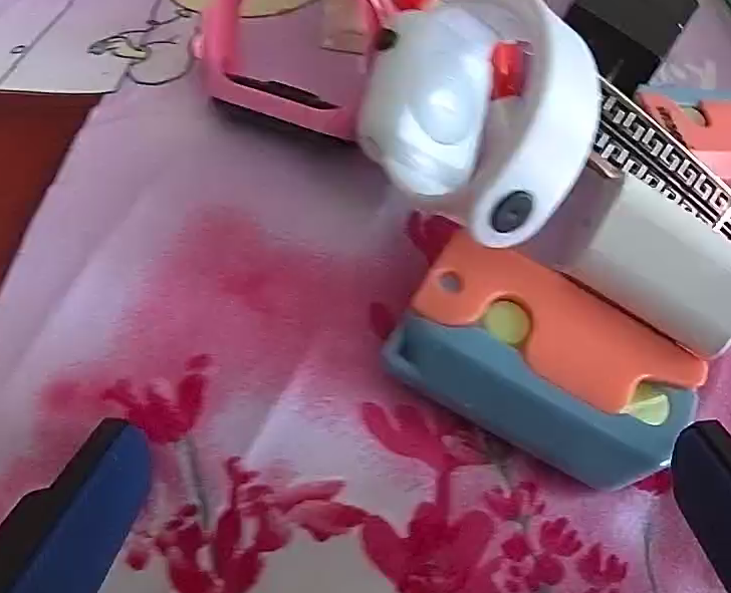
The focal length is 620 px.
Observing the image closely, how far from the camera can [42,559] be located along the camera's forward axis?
72 millimetres

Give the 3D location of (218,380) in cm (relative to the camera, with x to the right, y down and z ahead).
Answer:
(-3.1, 1.8, 12.8)

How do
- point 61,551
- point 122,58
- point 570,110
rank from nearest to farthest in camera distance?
point 61,551 → point 570,110 → point 122,58

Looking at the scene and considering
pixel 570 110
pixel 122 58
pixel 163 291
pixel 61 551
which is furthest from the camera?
pixel 122 58

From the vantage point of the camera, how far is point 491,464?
0.128 m

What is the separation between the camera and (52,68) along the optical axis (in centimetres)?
16.0

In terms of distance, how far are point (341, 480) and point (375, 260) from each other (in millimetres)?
54

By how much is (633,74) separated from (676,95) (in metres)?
0.017

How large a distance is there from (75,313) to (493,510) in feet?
0.330

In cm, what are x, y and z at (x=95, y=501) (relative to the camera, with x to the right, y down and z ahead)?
(-4.4, 3.4, 9.0)

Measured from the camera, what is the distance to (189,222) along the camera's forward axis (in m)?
0.145

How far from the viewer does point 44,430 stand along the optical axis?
11.6cm

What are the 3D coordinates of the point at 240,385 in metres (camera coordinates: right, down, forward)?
(-0.027, 0.019, 0.128)

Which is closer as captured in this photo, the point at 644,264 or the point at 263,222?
the point at 644,264

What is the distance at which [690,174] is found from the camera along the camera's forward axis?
0.150 m

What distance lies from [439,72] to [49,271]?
3.92 inches

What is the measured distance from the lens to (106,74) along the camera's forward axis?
0.532 feet

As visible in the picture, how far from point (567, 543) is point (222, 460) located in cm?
7.5

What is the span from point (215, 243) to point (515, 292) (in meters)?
0.070

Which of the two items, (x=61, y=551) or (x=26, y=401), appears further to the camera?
(x=26, y=401)

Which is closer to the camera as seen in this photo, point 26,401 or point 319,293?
point 26,401

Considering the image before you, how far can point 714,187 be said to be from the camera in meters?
0.152

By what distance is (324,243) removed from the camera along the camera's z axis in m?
0.148
